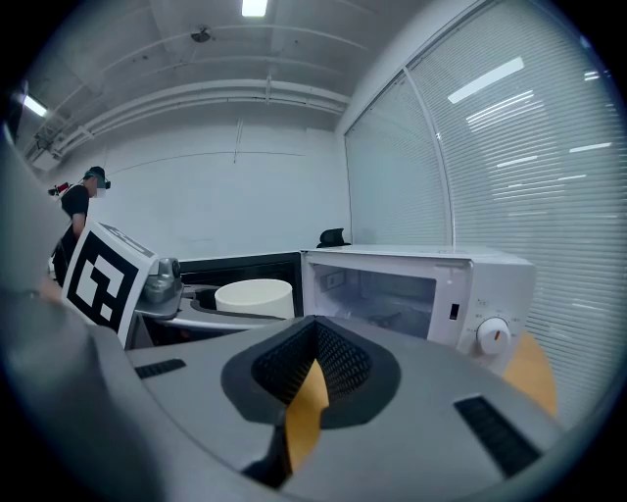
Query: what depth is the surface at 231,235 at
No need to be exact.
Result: 63 in
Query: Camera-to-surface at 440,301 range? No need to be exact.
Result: 7 in
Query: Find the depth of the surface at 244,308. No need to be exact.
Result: 5 in
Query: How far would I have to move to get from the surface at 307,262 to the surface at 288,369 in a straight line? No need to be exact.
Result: 12 in
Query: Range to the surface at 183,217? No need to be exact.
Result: 56 in
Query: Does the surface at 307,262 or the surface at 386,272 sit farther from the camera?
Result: the surface at 307,262
